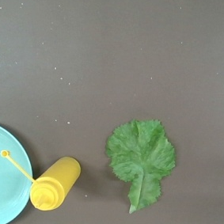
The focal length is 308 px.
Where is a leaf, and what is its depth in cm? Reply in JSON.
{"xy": [141, 158], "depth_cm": 53.8}
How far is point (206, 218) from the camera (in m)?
0.567
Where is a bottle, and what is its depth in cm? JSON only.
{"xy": [56, 183], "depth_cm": 41.2}
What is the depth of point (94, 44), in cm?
52.0
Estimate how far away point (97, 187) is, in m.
0.559
